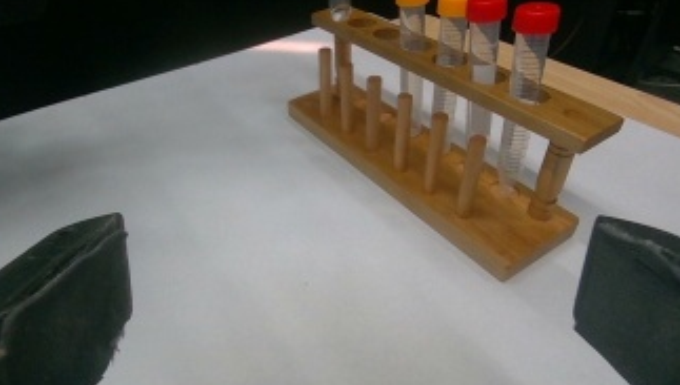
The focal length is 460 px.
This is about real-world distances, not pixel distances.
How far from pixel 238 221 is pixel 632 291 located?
261 mm

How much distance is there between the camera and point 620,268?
0.267 feet

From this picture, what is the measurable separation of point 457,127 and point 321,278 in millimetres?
200

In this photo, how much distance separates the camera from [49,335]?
6.1 centimetres

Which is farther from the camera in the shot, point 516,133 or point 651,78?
point 651,78

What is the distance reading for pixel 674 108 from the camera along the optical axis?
0.46m

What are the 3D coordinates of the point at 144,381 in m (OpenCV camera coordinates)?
(-0.099, 0.096, 0.221)

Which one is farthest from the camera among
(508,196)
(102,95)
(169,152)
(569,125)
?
(102,95)

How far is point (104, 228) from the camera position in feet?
0.26

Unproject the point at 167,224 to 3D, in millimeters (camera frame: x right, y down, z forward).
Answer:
(-121, 22, 310)

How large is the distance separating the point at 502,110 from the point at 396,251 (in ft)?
0.34

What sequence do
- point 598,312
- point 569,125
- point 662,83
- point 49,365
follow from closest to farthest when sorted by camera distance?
point 49,365 → point 598,312 → point 569,125 → point 662,83

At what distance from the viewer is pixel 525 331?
24.7cm

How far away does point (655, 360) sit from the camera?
76mm

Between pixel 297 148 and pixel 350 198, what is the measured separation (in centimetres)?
7.7

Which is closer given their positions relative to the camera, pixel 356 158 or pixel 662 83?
pixel 356 158

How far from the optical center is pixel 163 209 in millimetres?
322

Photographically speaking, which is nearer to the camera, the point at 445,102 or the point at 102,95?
the point at 445,102

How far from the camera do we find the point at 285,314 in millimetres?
254

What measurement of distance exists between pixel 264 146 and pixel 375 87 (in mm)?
116

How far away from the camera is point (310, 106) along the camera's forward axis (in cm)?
40.6

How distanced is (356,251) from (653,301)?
8.65 inches

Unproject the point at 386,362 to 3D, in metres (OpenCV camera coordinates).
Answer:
(0.023, 0.086, 0.231)
